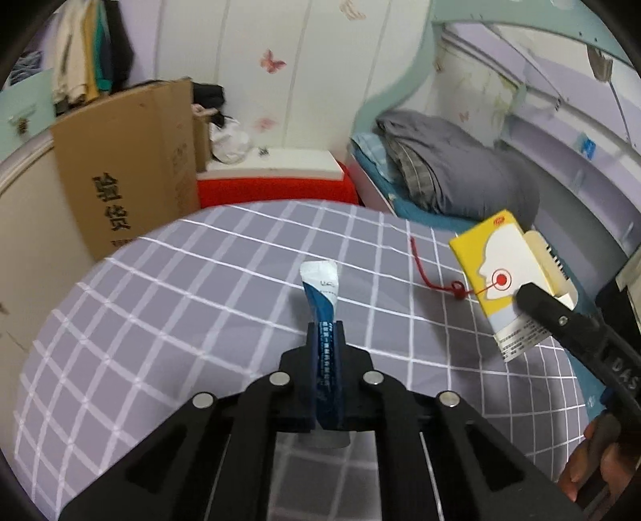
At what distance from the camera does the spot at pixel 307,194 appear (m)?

1.116 m

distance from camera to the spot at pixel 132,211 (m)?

0.606 m

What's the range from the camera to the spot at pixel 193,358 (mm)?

133 mm

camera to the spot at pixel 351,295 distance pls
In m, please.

0.191 m

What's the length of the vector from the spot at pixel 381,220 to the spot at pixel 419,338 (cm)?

14.9 cm

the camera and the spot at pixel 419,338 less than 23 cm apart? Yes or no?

yes

